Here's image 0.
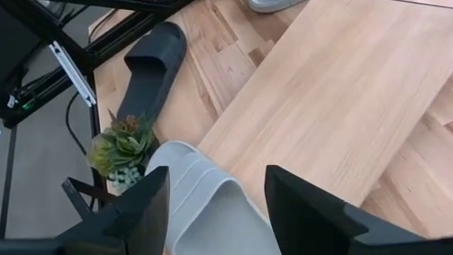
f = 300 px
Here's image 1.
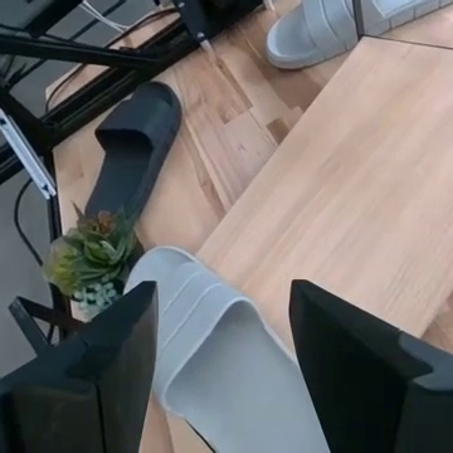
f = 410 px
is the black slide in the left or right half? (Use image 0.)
Left.
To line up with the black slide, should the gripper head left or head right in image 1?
Left.
